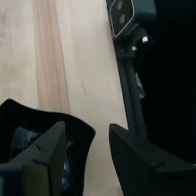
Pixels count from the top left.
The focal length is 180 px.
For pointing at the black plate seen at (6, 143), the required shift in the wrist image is down.
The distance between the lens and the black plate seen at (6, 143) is 18.9 centimeters.
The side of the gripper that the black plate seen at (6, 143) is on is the left.
